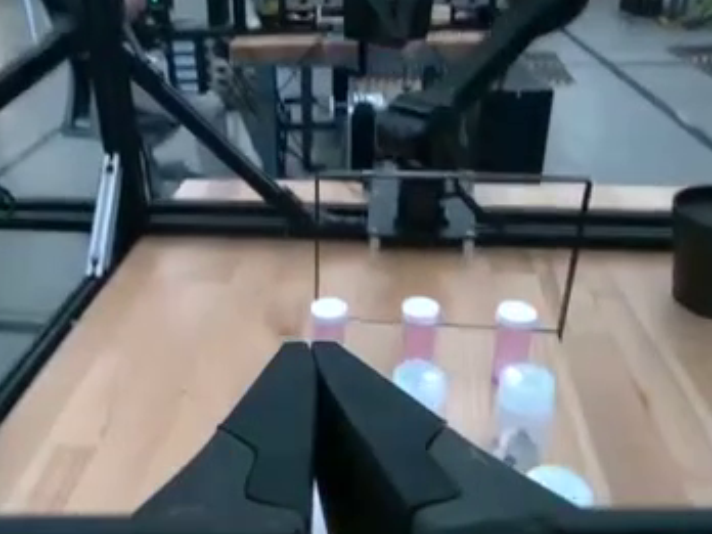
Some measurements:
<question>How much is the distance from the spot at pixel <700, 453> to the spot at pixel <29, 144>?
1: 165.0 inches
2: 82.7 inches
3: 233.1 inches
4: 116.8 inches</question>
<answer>4</answer>
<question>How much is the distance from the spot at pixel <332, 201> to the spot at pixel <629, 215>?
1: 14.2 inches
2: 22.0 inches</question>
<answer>1</answer>
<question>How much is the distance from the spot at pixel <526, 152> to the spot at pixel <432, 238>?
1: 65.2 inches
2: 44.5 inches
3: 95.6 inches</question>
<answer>1</answer>
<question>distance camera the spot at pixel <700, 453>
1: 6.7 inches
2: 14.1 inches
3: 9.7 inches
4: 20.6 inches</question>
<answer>4</answer>
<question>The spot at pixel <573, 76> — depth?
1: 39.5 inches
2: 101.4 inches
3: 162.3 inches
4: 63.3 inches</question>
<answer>3</answer>
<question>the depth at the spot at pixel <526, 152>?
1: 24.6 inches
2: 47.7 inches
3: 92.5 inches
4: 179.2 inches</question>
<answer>3</answer>
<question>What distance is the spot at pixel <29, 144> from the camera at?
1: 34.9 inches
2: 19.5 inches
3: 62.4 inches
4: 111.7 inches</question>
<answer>4</answer>
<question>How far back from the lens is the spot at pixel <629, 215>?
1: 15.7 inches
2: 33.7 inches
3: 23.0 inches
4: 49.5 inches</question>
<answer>2</answer>
